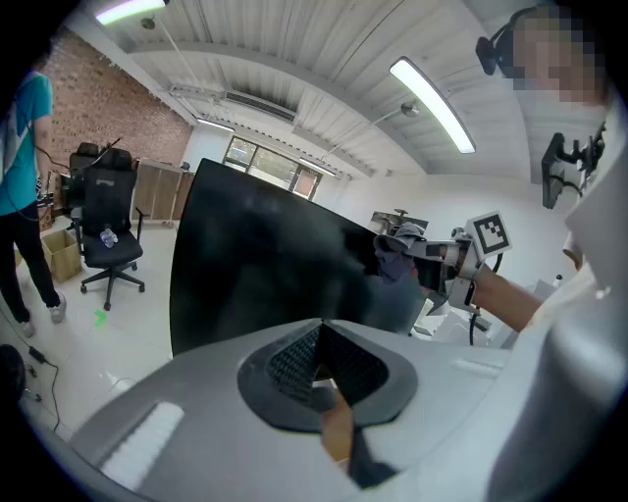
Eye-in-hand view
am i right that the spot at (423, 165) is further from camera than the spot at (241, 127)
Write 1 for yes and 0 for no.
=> 0
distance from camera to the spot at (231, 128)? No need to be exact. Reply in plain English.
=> Somewhere near 3.1 m.
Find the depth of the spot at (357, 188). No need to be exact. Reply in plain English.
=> That's 4.1 m.
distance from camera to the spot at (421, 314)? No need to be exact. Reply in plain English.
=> The spot at (421, 314) sits about 0.9 m away.
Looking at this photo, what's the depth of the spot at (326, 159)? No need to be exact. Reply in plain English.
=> The spot at (326, 159) sits about 4.2 m away.
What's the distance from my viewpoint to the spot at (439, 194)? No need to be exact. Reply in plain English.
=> I'd say 1.9 m.
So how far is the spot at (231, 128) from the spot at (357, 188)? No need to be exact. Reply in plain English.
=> Roughly 4.0 m in a straight line.
